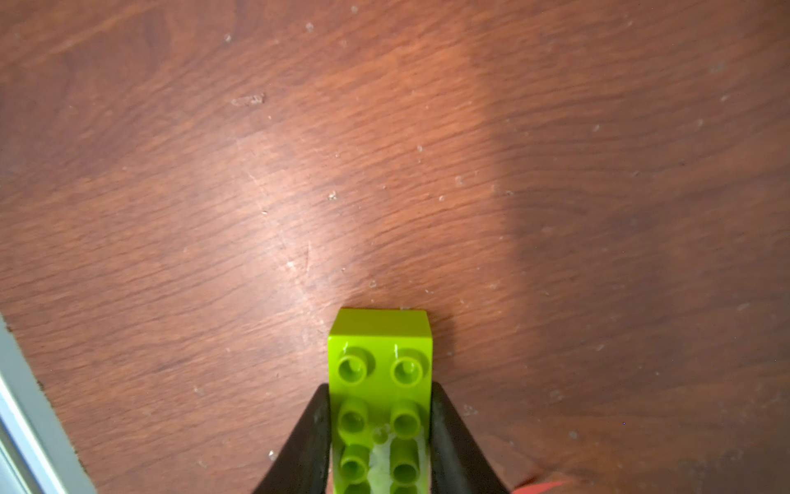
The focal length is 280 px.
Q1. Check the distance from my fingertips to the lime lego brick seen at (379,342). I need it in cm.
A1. 2.5 centimetres

